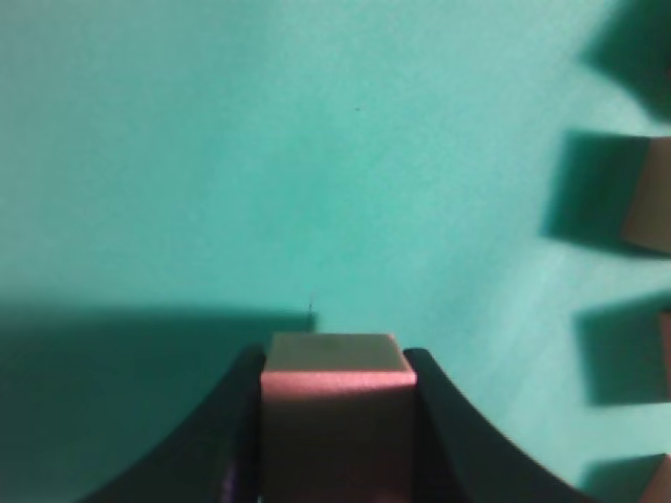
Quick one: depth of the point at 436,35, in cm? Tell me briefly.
Maybe 14.2 centimeters.
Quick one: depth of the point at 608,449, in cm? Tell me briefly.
Maybe 16.0 centimeters.
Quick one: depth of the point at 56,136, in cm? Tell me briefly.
Maybe 14.1 centimeters.
